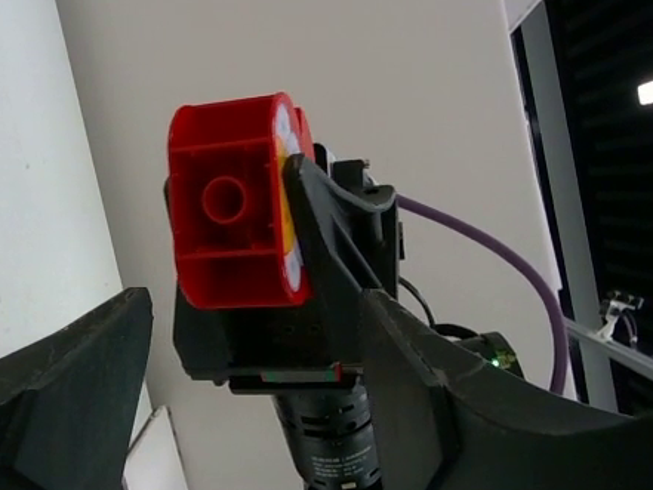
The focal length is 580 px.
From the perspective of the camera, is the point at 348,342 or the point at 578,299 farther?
the point at 578,299

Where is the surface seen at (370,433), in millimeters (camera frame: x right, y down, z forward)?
(22, 93, 291)

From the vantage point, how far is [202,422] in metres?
0.772

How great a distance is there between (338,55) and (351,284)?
59.1 cm

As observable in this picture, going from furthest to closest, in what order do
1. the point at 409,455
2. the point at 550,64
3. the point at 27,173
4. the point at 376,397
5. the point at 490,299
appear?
the point at 550,64 → the point at 490,299 → the point at 27,173 → the point at 376,397 → the point at 409,455

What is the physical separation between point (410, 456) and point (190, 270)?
0.095 meters

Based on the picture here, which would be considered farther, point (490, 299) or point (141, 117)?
point (490, 299)

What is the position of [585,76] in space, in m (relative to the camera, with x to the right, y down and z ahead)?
(1.721, -1.126, 3.949)

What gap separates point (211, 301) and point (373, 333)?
6.3cm

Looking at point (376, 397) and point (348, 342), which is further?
point (348, 342)

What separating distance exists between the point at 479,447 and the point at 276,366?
16.0 centimetres

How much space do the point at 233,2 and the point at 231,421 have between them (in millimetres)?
545

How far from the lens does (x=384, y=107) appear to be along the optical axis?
73.7cm

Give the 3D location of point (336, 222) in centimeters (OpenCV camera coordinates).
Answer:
(0.3, -0.8, 20.3)

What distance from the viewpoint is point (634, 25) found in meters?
3.442

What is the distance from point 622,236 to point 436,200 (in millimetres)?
3757

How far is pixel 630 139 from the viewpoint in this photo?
3724 millimetres

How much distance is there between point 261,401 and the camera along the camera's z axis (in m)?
0.772

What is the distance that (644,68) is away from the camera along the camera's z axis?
3.446 meters

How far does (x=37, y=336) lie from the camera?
46.7 cm

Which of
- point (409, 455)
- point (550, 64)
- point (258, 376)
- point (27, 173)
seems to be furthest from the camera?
point (550, 64)

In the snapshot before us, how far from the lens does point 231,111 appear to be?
170 mm

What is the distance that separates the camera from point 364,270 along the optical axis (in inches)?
8.47
